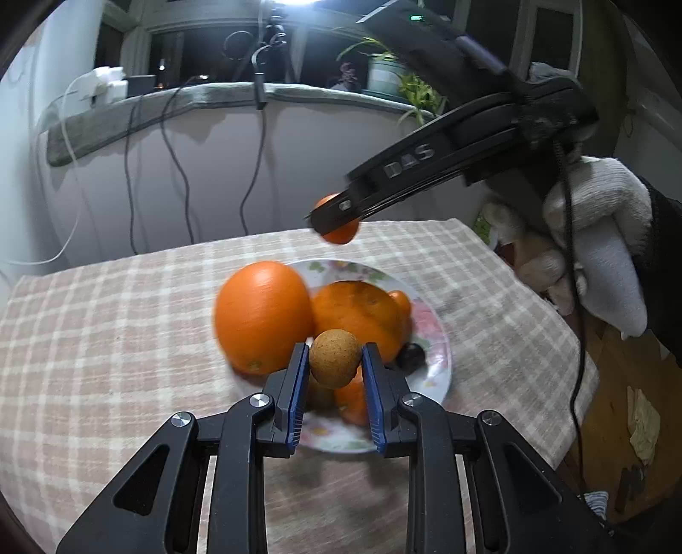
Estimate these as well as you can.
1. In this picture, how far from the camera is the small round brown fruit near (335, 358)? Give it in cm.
11.9 cm
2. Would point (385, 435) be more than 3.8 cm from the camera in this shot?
yes
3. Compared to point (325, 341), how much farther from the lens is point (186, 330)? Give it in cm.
8.1 cm
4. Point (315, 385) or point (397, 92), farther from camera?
point (397, 92)
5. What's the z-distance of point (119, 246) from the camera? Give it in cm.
39.4 cm
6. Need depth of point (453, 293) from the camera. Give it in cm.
30.6 cm
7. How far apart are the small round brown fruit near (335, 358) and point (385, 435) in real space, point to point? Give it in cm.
5.5 cm
